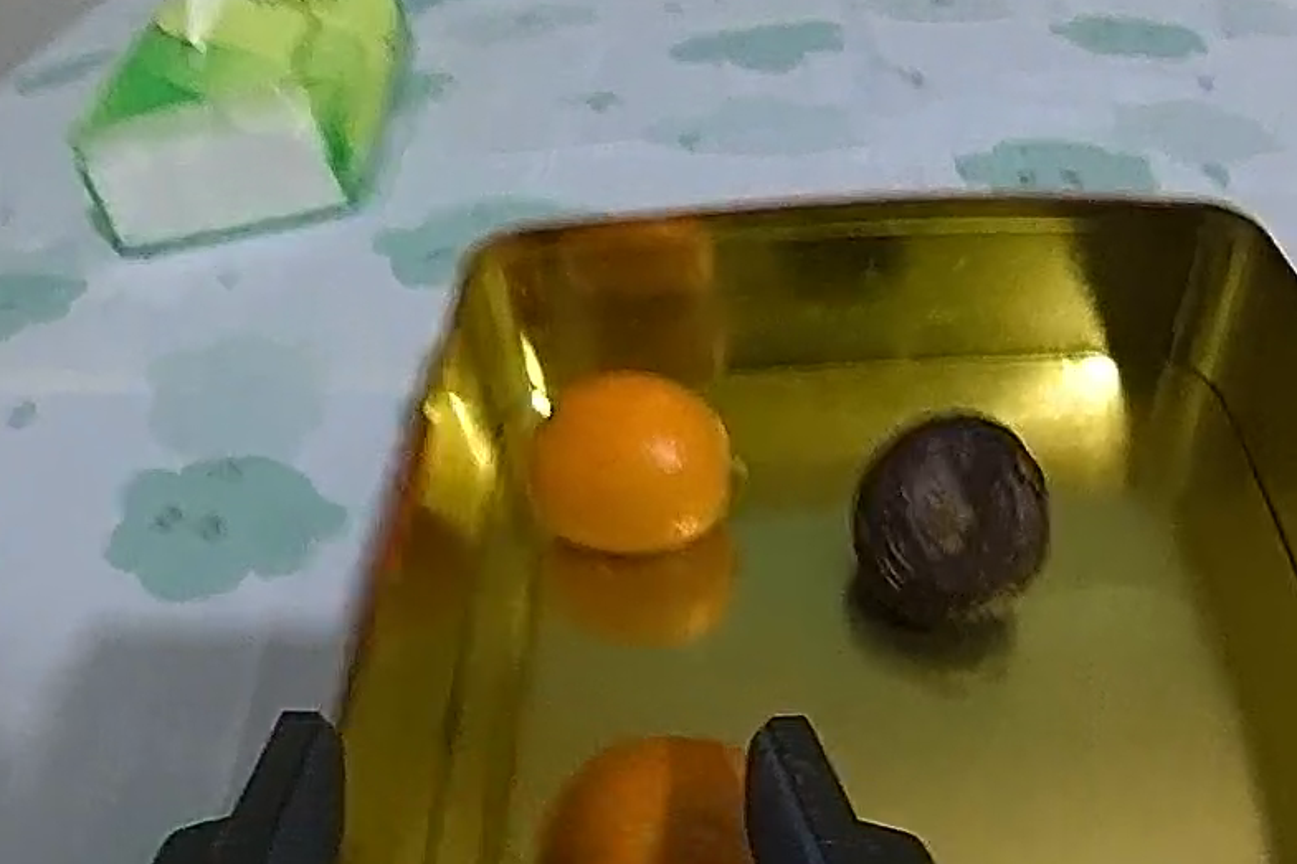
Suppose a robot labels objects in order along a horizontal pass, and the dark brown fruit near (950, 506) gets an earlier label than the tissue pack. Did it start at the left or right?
right
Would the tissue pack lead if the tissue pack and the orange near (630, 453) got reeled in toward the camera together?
no
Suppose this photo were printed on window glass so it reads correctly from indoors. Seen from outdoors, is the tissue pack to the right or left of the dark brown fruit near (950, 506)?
right
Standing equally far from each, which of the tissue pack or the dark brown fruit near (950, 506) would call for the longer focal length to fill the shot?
the dark brown fruit
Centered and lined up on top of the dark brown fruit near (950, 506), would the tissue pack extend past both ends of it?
yes
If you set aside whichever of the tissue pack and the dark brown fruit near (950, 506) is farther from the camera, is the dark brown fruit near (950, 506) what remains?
yes
